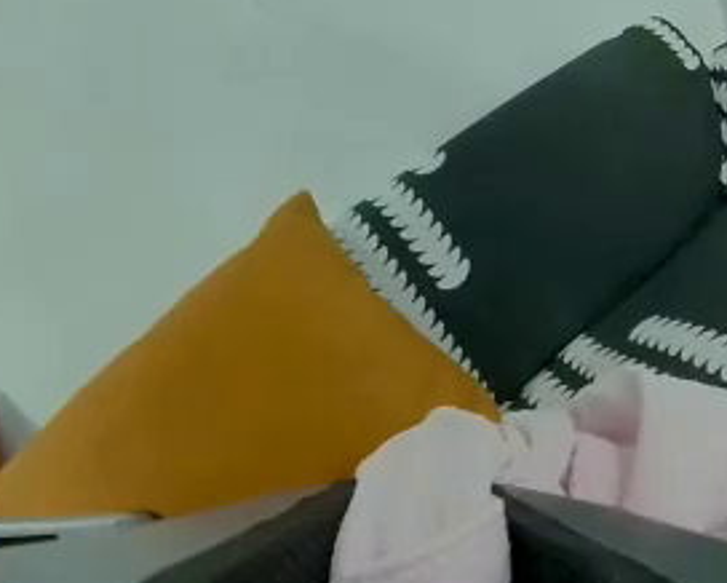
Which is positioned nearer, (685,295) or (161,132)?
(685,295)

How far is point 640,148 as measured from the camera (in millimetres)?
443

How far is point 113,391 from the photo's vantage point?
0.323m

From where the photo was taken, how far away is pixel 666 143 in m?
0.441

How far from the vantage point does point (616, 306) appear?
44.3cm

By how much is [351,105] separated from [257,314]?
0.307m

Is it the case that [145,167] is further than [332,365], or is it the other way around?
[145,167]

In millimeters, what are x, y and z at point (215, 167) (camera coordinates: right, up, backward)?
(-184, 150, -478)

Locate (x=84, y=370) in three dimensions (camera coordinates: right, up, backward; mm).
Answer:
(-372, -104, -493)

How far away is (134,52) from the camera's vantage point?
43.8cm

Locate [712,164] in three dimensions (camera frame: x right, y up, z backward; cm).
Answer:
(50.0, 18.7, -43.9)

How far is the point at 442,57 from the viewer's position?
489 millimetres

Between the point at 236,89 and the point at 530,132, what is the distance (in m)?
0.369

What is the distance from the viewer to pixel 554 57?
50.6 cm

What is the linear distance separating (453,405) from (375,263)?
195 millimetres

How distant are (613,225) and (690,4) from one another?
0.562 metres

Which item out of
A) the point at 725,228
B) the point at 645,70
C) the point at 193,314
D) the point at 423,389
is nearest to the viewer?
the point at 423,389

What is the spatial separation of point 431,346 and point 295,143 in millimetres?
312

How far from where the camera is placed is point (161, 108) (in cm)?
45.6

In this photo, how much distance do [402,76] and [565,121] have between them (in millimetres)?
221

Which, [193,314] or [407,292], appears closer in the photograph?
[193,314]

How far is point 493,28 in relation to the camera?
49.0 centimetres

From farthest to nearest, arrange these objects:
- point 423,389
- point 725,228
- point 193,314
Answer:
point 725,228
point 193,314
point 423,389
